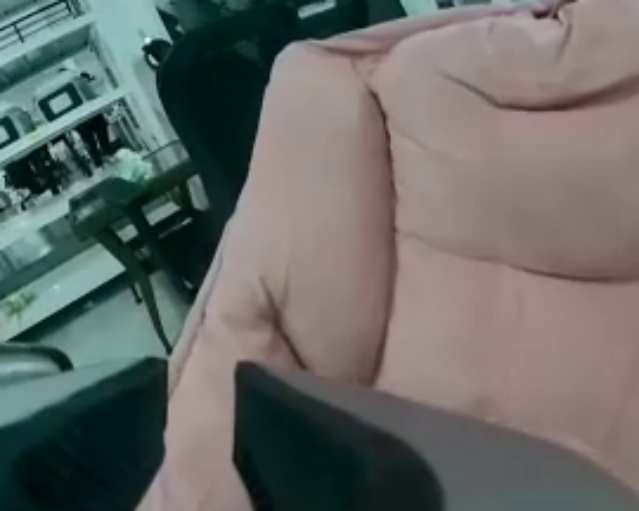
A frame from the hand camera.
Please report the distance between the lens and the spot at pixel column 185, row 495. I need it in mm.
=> 300 millimeters.
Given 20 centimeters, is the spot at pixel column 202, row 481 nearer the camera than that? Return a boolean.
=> False
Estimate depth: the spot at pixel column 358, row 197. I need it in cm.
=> 38.7 centimeters.
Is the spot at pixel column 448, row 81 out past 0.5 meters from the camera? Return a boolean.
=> False
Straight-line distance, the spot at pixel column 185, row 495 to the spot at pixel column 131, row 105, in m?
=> 2.206 meters.
